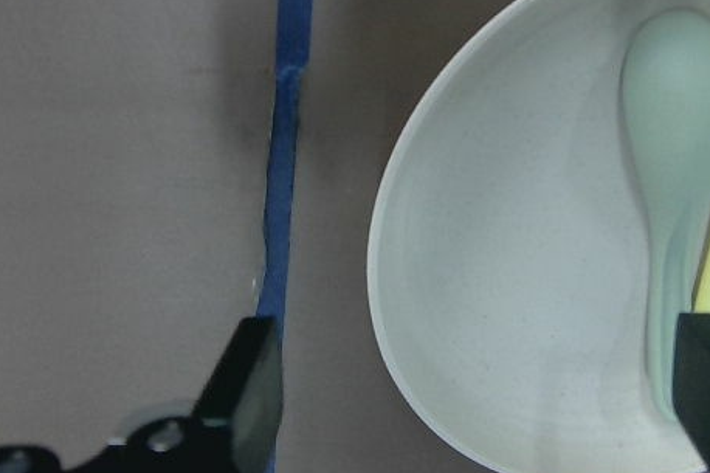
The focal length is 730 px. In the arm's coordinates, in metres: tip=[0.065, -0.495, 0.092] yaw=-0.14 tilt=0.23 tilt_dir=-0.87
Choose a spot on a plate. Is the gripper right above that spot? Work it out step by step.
Plate: pixel (507, 245)
Going straight down, the gripper lands at: (425, 203)
Offset right in the image ≈ 0.031 m
Offset up in the image ≈ -0.024 m
Image right, in the arm's axes = (cos(yaw), sin(yaw)) = (cos(-0.14), sin(-0.14)) = (0.990, -0.140)
Image up, in the arm's axes = (-sin(yaw), cos(yaw)) = (0.140, 0.990)
Move = offset right × image right + offset up × image up = 0.031 × (0.990, -0.140) + (-0.024) × (0.140, 0.990) = (0.027, -0.028) m
Goal = tip + move = (0.065, -0.495) + (0.027, -0.028) = (0.092, -0.523) m
Distance to move = √(0.027² + (-0.028)²) = 0.039 m
Lined up (within 0.02 m)? 0.039 ≥ 0.02, so no
